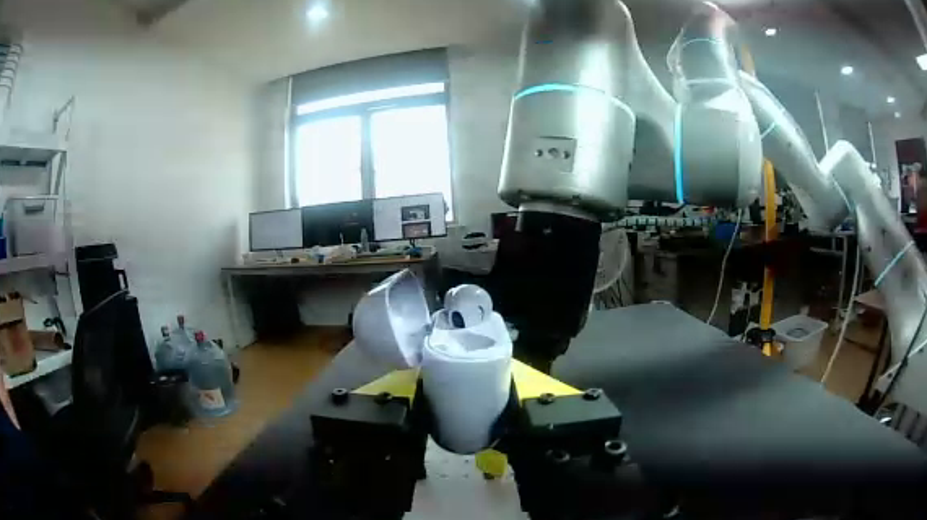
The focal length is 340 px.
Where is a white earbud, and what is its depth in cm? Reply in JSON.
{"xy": [469, 303], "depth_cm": 10.4}
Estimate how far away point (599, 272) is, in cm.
113.4
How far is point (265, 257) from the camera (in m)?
2.574
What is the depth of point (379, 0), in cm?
196.6
